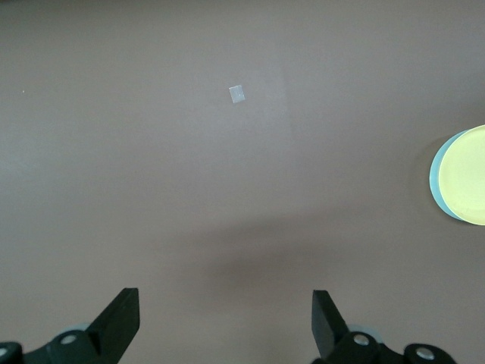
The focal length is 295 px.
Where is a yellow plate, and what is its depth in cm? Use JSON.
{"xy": [465, 183], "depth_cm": 54.9}
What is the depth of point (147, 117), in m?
0.567
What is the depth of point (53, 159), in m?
0.583
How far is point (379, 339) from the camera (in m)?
0.608
